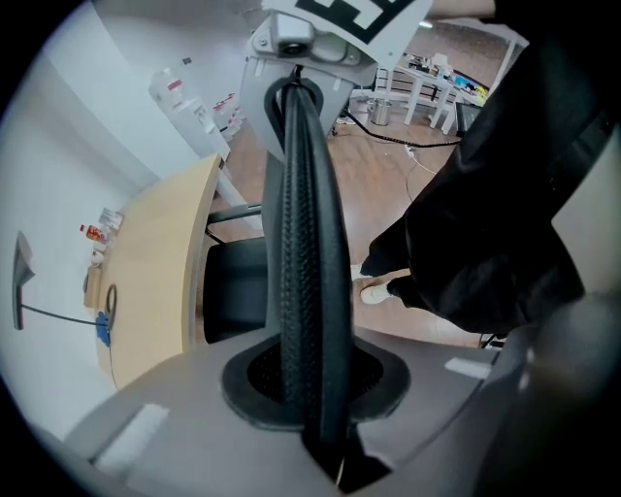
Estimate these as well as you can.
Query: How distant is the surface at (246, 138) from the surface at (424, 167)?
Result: 2.3 m
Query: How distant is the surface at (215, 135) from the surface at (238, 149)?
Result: 0.4 m
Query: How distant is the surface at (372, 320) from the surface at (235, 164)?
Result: 2.1 m
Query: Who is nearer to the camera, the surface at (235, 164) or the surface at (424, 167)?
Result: The surface at (424, 167)
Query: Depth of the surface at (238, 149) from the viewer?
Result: 1.6 m
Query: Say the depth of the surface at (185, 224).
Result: 0.3 m
